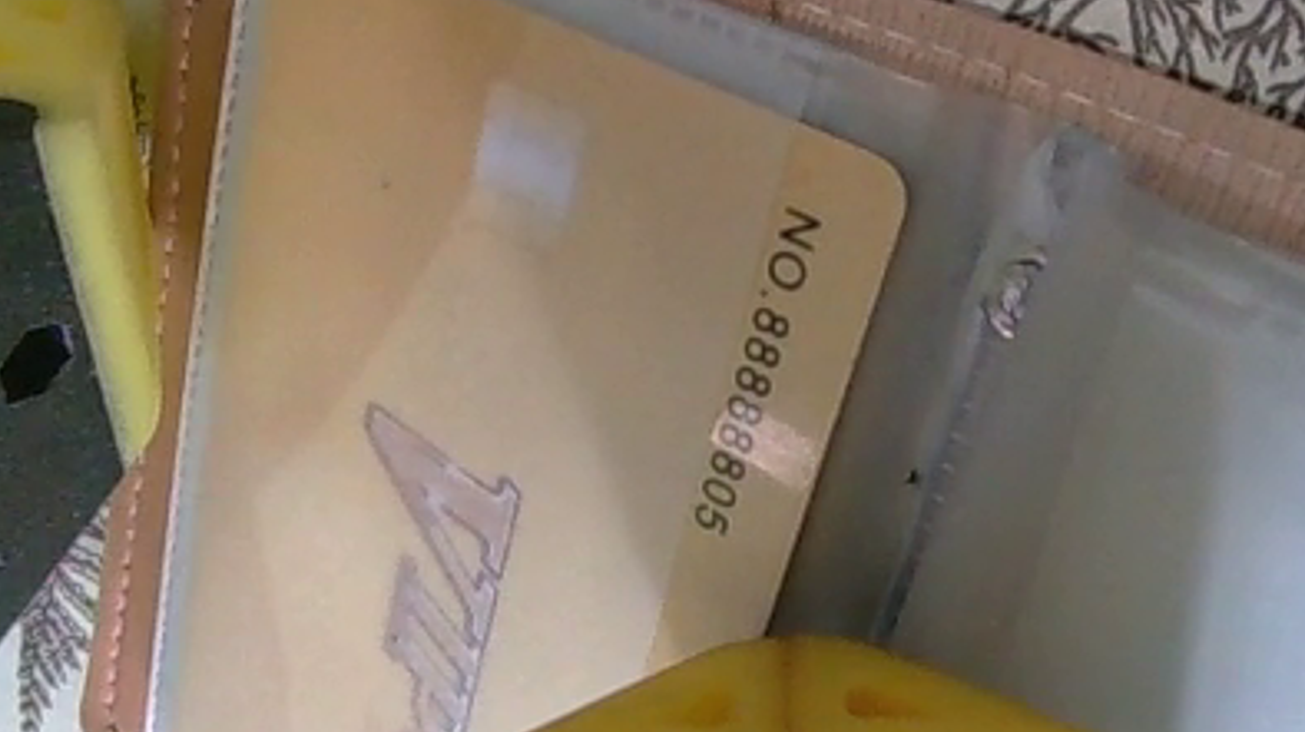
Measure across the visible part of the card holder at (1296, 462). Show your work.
True span ≈ 4.2 cm
Edges: (903, 647), (1115, 69)
Span in the image = √((1115 − 903)² + (647 − 69)²) = 616 px
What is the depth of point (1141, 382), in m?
0.081
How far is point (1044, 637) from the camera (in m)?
0.087
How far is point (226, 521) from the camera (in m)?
0.116
